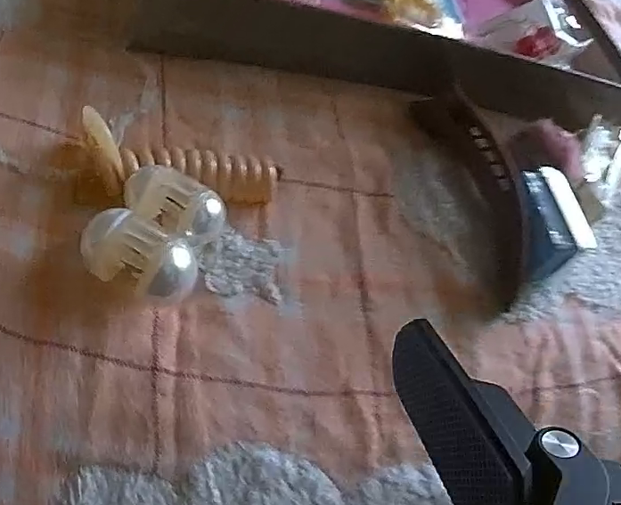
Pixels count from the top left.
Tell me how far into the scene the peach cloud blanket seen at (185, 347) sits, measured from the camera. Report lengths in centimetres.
roughly 17.4 cm
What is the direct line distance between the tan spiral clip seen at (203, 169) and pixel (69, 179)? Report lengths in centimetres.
roughly 4.9 cm
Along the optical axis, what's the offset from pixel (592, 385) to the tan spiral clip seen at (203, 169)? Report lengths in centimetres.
roughly -3.3 cm
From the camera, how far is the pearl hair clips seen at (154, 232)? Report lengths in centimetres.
roughly 16.2 cm
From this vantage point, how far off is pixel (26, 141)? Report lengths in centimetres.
roughly 18.2 cm
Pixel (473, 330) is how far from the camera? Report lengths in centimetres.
roughly 21.5 cm
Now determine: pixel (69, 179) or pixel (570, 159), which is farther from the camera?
pixel (570, 159)
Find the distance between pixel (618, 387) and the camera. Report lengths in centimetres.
roughly 23.0 cm
